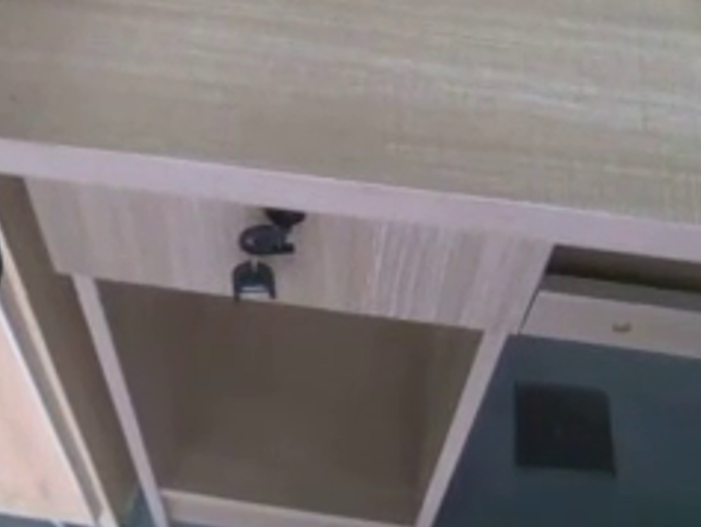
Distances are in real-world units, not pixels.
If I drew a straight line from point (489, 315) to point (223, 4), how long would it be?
23.5 cm

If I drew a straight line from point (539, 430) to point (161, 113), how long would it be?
82.2 cm

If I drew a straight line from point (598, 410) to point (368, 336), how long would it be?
32.0 cm

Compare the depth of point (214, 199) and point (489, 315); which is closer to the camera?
point (214, 199)

